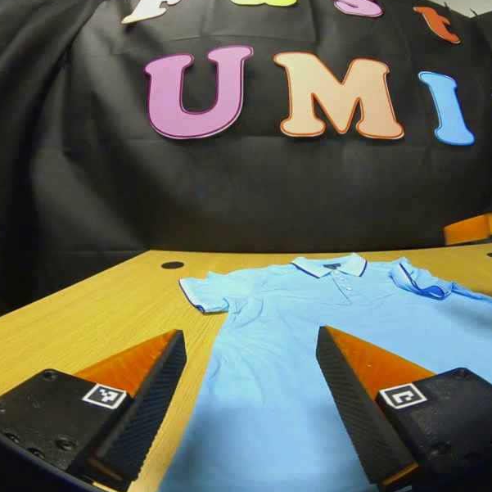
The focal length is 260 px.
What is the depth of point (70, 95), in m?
0.604
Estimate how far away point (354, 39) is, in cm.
57.0
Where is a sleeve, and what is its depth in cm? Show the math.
Location: (212, 292)
Edges: (184, 294), (257, 288)
Size in the image = √((257 - 184)² + (294 - 288)²) = 73 px
Actual size ≈ 11.8 cm
Depth = focal length · actual size / size in the image = 260 · 11.8 / 73 = 42.0 cm
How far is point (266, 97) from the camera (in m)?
0.606
